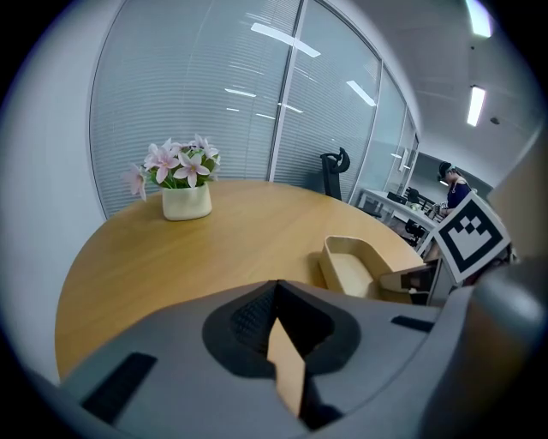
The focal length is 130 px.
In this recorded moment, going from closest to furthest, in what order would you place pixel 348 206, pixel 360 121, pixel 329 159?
pixel 348 206 → pixel 329 159 → pixel 360 121

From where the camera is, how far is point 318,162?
37.66 inches

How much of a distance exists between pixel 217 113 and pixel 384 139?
188.3 cm

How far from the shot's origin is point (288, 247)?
0.260 meters

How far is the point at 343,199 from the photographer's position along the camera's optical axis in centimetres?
137.8

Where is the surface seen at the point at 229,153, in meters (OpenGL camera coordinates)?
(-0.256, 0.379, -0.661)

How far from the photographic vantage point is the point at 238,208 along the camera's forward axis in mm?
381

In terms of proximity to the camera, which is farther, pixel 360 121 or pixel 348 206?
pixel 360 121

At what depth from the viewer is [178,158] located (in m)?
0.195

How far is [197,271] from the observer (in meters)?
0.171

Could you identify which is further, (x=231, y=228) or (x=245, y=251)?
(x=231, y=228)

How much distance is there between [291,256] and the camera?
0.778ft

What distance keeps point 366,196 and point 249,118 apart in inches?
62.19

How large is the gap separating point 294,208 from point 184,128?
0.669 metres

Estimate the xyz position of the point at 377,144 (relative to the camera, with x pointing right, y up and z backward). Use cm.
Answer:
(122.2, 90.9, -118.3)

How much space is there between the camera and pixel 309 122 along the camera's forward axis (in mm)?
746

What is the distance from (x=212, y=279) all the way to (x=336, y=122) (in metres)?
1.226
